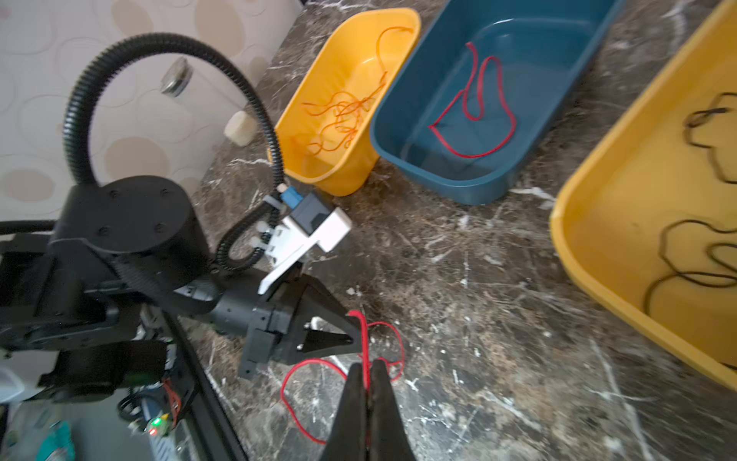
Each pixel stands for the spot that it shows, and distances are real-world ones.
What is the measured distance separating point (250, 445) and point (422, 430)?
0.218 m

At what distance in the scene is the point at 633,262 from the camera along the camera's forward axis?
7.60 inches

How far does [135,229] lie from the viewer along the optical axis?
15.5 centimetres

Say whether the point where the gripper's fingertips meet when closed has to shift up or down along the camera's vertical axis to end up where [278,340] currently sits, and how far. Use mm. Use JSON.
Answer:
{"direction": "down", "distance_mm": 38}

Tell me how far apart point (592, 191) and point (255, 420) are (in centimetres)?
41.4

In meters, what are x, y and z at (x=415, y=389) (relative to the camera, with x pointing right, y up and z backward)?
(0.043, -0.141, -0.240)

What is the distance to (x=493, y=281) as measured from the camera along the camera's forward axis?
238mm

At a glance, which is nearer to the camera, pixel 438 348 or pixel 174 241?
pixel 174 241

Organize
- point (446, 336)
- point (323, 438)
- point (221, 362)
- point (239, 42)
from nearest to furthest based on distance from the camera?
point (446, 336), point (323, 438), point (221, 362), point (239, 42)

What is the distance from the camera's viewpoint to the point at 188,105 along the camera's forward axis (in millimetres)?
455

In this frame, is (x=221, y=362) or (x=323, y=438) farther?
(x=221, y=362)

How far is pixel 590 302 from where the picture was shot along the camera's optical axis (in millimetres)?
200

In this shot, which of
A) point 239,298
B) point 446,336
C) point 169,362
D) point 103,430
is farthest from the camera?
point 103,430

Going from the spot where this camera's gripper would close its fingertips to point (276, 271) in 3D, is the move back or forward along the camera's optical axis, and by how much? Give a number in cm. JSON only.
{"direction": "forward", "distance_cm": 12.1}

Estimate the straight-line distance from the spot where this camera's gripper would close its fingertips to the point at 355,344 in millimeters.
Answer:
161

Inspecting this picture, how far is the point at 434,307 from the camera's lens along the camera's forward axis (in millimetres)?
256

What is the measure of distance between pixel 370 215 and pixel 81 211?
0.248 meters

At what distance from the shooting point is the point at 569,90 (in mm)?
199

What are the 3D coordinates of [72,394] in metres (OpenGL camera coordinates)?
(-0.348, -0.183, -0.302)

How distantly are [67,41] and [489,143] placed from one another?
697 millimetres

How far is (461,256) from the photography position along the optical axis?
10.19 inches

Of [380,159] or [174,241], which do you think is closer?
[174,241]

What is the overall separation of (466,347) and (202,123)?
0.706 meters

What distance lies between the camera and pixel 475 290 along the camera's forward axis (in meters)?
0.243

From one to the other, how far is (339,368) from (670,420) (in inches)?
10.04

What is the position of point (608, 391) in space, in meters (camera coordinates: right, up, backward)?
(0.169, -0.107, -0.180)

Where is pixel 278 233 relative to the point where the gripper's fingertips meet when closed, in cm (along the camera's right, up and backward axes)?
(-7.8, 4.6, -13.1)
